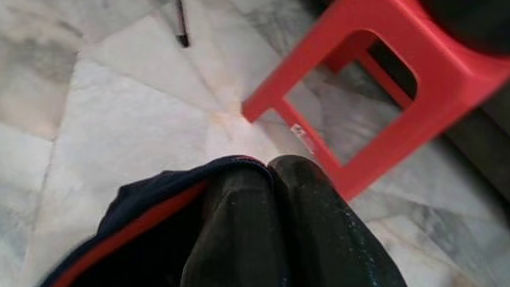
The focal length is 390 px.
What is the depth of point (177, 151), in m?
0.87
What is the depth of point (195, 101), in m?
0.94
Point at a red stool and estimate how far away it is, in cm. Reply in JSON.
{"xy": [377, 7], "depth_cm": 61.1}
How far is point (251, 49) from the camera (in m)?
1.05
